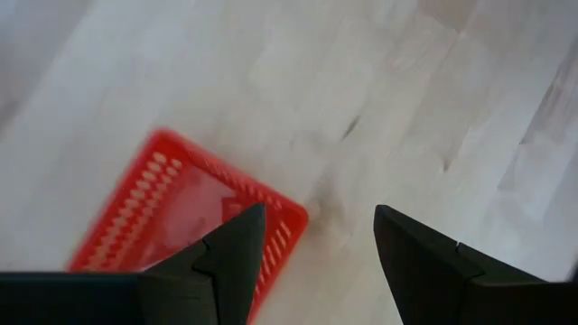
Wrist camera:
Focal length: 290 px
How far forward, along the gripper's axis, is the red tray at [181, 221] from the tips of the jaws?
11 centimetres

Self-check: in my camera frame, up or down to aim at the red tray at [181, 221]?
down

does the gripper need to shift left to line up with the red tray at [181, 221]
Yes or no?
yes

